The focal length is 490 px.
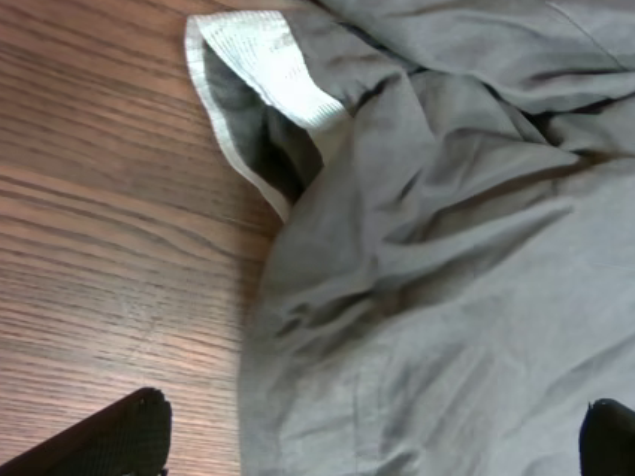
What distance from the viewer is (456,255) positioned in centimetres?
20.6

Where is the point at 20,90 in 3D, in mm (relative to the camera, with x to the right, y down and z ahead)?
(-103, -52, 184)

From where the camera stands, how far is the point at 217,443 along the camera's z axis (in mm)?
247

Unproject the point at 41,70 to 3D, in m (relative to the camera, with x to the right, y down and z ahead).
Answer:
(-0.095, -0.058, 0.182)

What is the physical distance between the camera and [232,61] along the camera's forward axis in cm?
17.6

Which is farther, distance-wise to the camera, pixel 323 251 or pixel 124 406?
pixel 323 251

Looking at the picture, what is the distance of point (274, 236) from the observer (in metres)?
0.21

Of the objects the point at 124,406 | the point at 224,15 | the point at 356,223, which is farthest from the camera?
the point at 356,223

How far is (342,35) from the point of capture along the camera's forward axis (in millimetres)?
182

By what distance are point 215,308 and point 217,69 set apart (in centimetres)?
10.0

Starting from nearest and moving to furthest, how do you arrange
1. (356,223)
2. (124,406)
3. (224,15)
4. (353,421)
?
(124,406)
(224,15)
(356,223)
(353,421)

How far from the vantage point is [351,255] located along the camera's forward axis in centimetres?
20.1

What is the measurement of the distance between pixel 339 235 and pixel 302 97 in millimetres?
55

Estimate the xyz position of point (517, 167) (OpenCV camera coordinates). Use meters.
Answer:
(0.085, -0.030, 0.197)

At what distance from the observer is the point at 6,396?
0.23 m

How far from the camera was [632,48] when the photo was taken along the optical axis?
0.19 meters

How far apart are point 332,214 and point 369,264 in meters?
0.03

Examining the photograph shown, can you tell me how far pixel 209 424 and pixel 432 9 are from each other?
21.1 centimetres

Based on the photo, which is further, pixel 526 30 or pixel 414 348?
pixel 414 348

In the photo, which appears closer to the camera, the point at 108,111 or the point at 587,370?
the point at 108,111

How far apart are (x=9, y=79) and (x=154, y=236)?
72 millimetres

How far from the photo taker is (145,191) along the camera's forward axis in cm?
20.0

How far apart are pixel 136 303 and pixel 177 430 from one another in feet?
0.23
